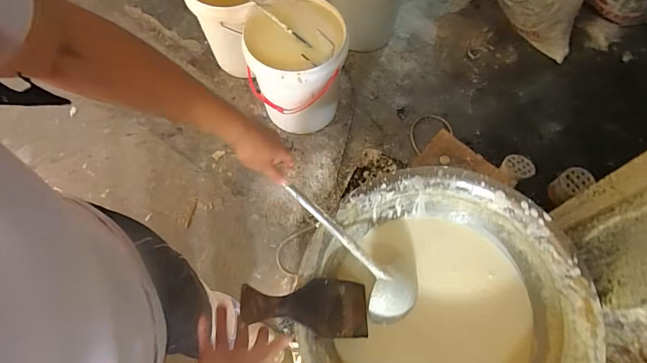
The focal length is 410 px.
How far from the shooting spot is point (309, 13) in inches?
45.97

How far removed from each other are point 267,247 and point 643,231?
3.163 ft

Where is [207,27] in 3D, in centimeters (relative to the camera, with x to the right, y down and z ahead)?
(-35.7, -47.5, 125.8)

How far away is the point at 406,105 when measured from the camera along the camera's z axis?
145.4 cm

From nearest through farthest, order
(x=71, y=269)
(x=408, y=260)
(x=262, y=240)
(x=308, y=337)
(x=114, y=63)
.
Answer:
(x=71, y=269)
(x=114, y=63)
(x=308, y=337)
(x=408, y=260)
(x=262, y=240)

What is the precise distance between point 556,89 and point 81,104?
1700mm

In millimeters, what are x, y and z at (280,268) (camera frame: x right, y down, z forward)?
(-133, 270, 1258)

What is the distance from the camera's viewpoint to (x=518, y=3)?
143.3cm

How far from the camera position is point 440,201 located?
2.253 feet

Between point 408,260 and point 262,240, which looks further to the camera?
point 262,240

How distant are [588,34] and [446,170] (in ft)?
4.30

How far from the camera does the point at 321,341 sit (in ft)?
1.87

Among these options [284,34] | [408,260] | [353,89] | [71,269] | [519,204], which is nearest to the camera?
[71,269]

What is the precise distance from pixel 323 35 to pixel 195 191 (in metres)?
0.64

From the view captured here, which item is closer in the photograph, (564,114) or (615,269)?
(615,269)

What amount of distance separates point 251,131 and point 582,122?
1344mm

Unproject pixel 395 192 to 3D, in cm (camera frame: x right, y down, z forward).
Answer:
(11.7, 1.8, 65.2)

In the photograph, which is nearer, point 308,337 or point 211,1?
point 308,337

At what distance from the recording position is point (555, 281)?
0.61 meters

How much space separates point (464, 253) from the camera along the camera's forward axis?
0.70 m

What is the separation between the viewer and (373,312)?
2.077 ft

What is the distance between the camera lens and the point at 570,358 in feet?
1.84

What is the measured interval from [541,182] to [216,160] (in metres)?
1.08
